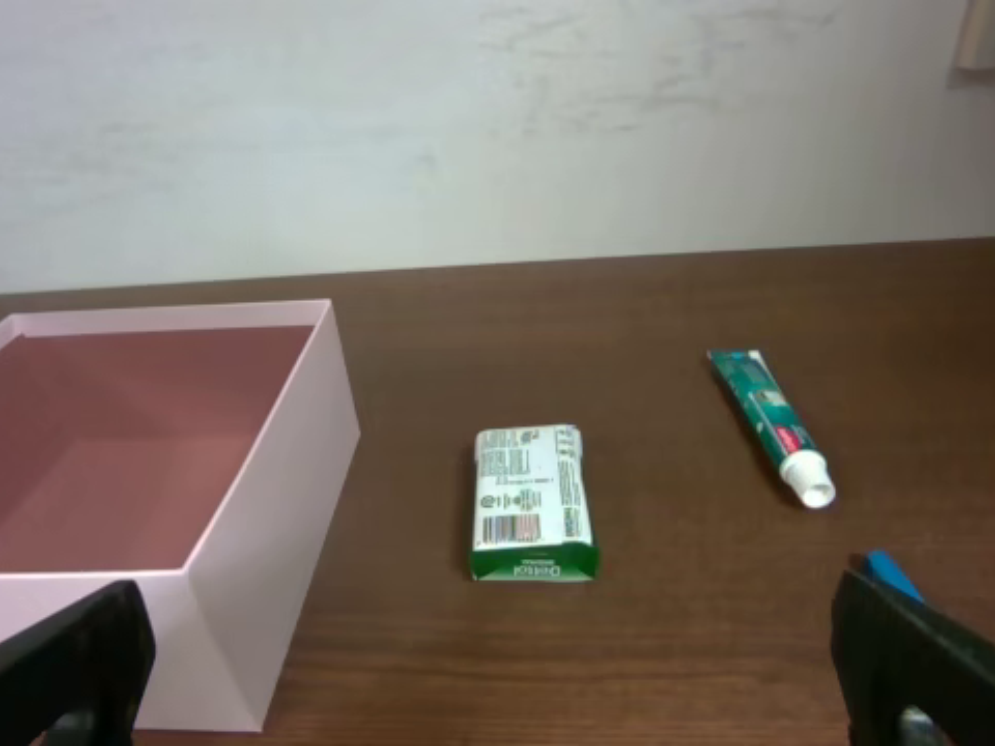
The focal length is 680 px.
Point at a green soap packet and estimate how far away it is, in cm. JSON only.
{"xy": [531, 546], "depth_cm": 29.1}
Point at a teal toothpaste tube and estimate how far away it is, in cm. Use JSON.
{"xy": [738, 363], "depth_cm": 42.0}
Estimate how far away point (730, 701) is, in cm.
25.2
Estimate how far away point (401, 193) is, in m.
0.595
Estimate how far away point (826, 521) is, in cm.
32.3
